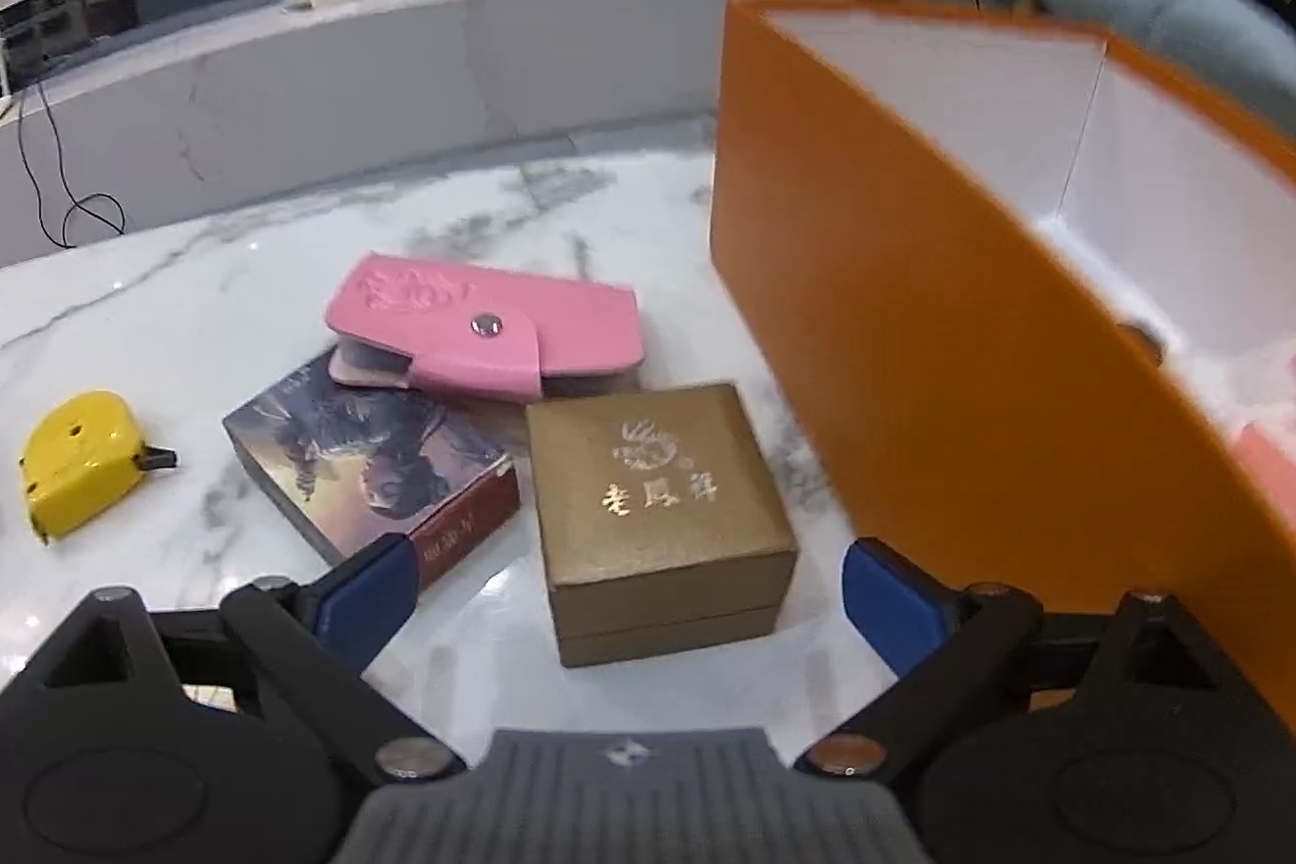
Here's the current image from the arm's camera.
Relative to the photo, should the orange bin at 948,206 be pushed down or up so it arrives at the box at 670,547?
down

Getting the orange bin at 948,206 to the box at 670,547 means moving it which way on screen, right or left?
left

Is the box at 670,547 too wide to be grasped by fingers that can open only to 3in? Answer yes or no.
no

